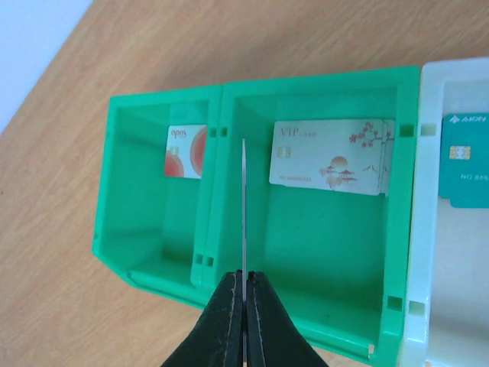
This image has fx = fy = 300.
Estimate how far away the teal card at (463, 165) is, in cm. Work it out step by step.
True size ≈ 6.0 cm
Edges: (463, 113), (463, 207)
Apparent size = 207 − 113 = 94 px
Distance = focal length × true size ÷ apparent size = 300 × 6.0 ÷ 94 = 19.1 cm
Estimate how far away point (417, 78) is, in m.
0.155
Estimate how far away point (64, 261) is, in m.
0.404
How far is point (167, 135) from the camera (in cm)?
32.1
